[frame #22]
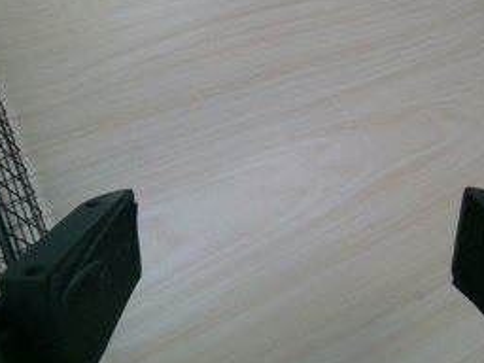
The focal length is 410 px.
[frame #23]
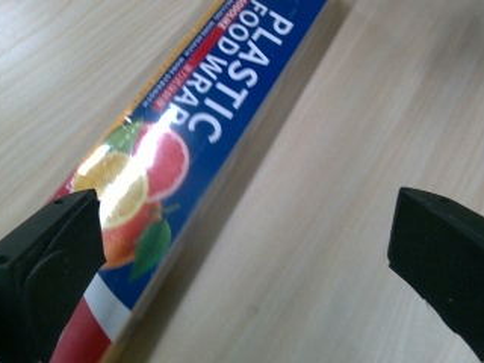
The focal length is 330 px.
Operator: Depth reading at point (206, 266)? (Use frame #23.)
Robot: 17.1 centimetres
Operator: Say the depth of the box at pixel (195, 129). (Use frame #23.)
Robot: 15.0 centimetres
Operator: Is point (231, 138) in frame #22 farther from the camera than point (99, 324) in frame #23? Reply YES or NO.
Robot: YES
